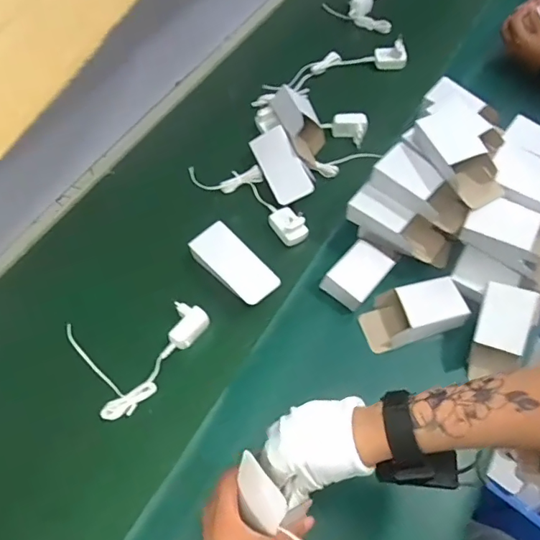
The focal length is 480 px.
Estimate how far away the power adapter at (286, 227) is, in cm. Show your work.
Endpoints: (276, 209), (302, 241)
Actual size ≈ 6.6 cm
Size in the image = sqrt((302 - 276)^2 + (241 - 209)^2) = 41 px
Distance = focal length * actual size / size in the image = 480 * 6.6 / 41 = 77.3 cm
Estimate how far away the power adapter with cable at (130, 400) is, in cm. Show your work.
Endpoints: (72, 346), (209, 318)
Actual size ≈ 20.2 cm
Size in the image = sqrt((209 - 72)^2 + (346 - 318)^2) = 140 px
Distance = focal length * actual size / size in the image = 480 * 20.2 / 140 = 69.3 cm
